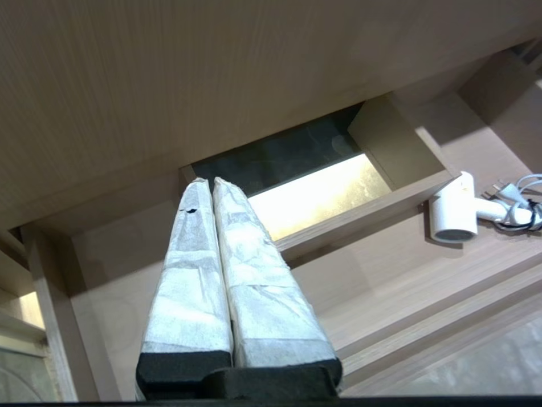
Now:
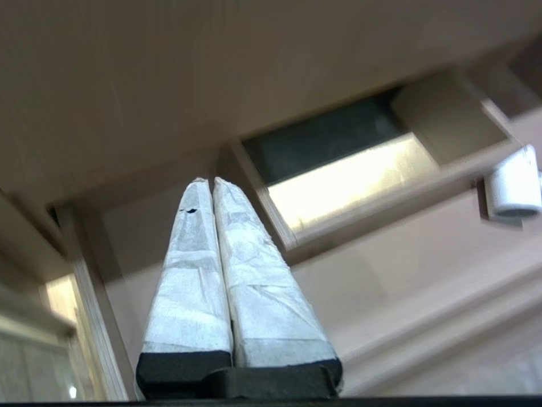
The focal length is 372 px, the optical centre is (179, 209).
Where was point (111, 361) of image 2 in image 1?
[67, 370]
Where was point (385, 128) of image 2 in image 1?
[341, 148]
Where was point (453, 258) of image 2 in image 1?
[396, 273]
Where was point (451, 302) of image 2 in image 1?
[392, 314]
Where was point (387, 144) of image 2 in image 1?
[344, 163]
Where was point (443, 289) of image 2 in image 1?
[385, 302]
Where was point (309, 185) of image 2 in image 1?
[268, 204]
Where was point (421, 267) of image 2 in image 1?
[366, 282]
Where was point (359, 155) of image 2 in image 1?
[317, 174]
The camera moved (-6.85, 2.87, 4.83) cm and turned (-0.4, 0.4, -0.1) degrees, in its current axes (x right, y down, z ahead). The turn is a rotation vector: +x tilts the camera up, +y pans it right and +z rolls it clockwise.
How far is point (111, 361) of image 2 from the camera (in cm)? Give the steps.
Same point in image 1: (67, 370)
Lens distortion: small
Corrected for the turn = (67, 370) rotated by (0.4, -0.4, 0.1) degrees = (64, 367)
Parallax in x = 64 − 111 = -47 px
Pixels from centre = 64 − 179 = -115 px
Depth = (focal length × move right − pixels from centre × move ahead) ÷ parallax = (372 × (-6.85) − (-115) × 4.83) ÷ (-47) = (-2548.2 − (-555.45)) ÷ (-47) = -1992.75 ÷ (-47) = 42.4 cm
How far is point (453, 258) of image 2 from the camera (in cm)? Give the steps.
Same point in image 1: (396, 273)
Lens distortion: small
Corrected for the turn = (396, 273) rotated by (0.4, -0.4, 0.1) degrees = (392, 270)
Parallax in x = 392 − 453 = -61 px
Pixels from centre = 392 − 179 = 213 px
Depth = (focal length × move right − pixels from centre × move ahead) ÷ parallax = (372 × (-6.85) − 213 × 4.83) ÷ (-61) = (-2548.2 − 1028.79) ÷ (-61) = -3576.99 ÷ (-61) = 58.6 cm
